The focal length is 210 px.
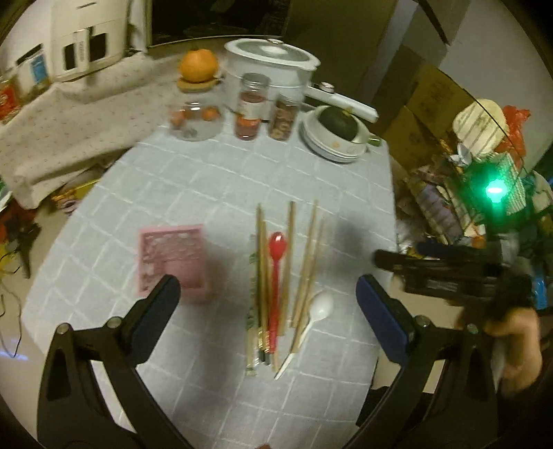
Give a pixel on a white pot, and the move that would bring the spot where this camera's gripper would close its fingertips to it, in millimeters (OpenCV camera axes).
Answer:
[273, 69], offset (14, -346, 237)

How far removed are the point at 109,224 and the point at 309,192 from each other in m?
0.380

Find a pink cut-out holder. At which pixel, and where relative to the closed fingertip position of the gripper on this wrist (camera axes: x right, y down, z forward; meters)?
[173, 260], offset (-0.137, 0.028, 0.155)

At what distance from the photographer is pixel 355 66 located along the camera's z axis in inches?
22.16

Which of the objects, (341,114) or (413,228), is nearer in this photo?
(341,114)

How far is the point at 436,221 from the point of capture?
451 mm

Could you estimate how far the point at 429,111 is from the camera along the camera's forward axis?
28.00 inches

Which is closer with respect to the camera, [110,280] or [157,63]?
[110,280]

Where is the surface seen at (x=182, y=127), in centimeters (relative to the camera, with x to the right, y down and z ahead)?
(-18.1, -19.2, 40.0)

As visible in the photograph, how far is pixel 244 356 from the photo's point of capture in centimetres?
24.3

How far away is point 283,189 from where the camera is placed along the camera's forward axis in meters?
0.404

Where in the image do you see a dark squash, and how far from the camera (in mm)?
(337, 133), 418 mm

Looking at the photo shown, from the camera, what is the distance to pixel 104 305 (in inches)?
8.94

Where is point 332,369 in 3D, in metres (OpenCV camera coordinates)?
(0.098, 0.228, 0.248)

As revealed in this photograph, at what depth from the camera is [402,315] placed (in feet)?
0.232

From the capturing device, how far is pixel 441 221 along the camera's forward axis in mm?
431

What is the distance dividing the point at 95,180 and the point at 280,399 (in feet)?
2.253

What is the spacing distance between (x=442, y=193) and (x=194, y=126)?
641mm

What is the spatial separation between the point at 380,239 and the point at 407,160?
0.876 metres

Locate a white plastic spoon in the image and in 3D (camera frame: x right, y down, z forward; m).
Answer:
(316, 313), at (0.075, 0.144, 0.292)

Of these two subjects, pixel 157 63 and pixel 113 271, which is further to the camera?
pixel 157 63

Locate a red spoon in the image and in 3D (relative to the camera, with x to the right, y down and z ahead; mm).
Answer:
(275, 273), at (13, 83, 310)

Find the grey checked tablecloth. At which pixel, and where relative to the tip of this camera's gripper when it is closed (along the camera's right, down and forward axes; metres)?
(214, 187), offset (-0.095, -0.090, 0.244)
